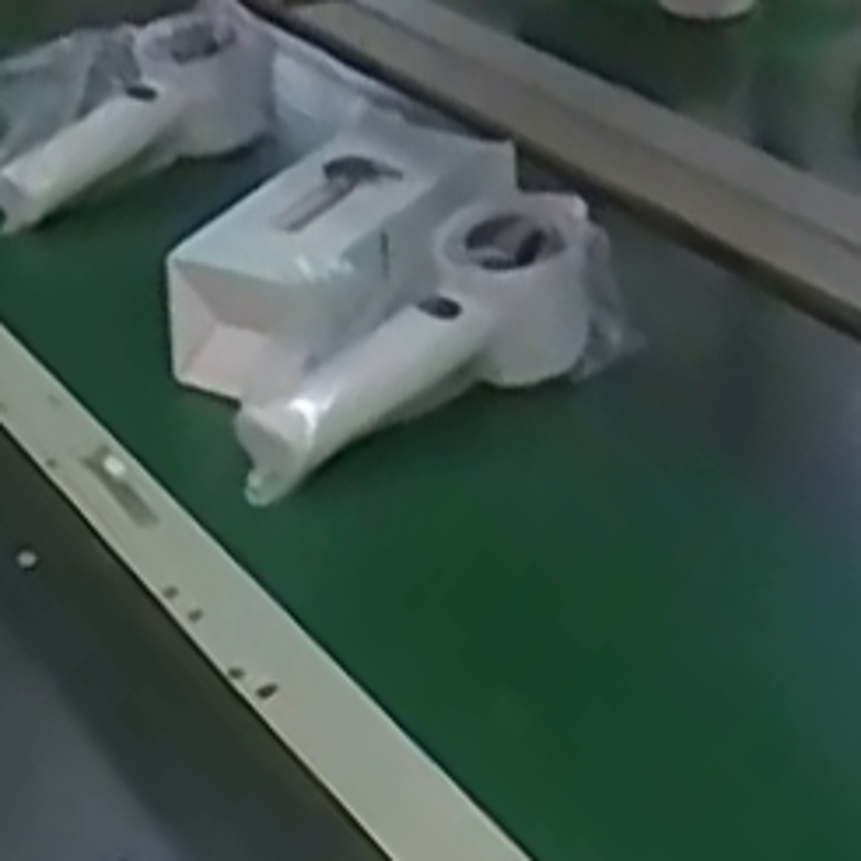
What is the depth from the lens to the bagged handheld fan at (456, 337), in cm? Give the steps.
Edges: (236, 413), (609, 257)
Actual size across the line of sight ≈ 15.7 cm
Apparent size = √((609 - 236)² + (413 - 257)²) = 404 px
Focal length ≈ 1990 px
Depth = focal length · actual size / apparent size = 1990 · 15.7 / 404 = 77.3 cm
